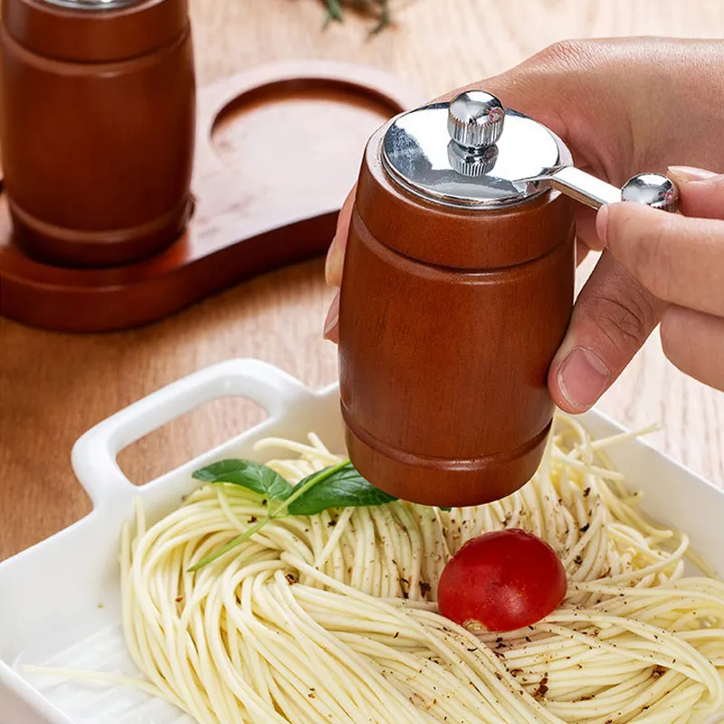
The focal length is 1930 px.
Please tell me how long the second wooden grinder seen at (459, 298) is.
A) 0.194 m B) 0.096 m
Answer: B)
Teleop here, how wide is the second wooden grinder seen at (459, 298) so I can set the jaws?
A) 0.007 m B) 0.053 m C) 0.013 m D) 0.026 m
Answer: B)
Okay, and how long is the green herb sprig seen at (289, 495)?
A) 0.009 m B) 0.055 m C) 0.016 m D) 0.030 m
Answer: B)
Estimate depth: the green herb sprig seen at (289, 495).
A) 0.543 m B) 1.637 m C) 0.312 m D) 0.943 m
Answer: A)
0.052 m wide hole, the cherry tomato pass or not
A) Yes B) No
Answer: A)
